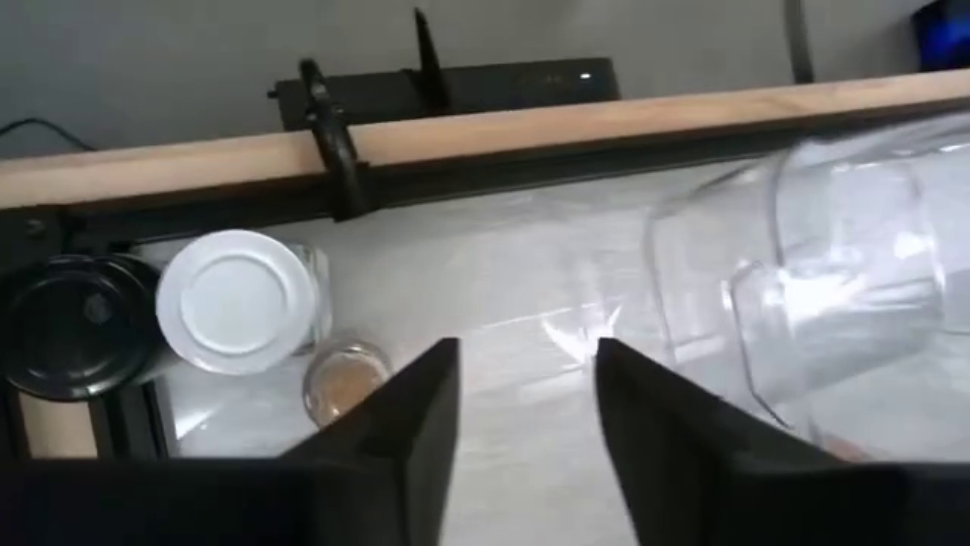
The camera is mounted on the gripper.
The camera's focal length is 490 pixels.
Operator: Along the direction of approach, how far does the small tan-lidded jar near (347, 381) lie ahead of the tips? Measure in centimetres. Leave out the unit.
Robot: 11.4
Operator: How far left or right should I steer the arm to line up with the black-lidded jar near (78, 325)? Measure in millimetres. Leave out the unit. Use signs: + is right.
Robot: -131
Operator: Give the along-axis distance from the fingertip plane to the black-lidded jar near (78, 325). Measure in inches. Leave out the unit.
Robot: 1.3
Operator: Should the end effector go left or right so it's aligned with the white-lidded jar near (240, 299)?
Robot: left
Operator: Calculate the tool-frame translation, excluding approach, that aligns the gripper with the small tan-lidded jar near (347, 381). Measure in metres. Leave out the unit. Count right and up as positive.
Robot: -0.080, -0.076
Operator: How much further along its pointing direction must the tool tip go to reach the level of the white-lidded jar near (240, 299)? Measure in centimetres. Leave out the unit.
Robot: 3.6
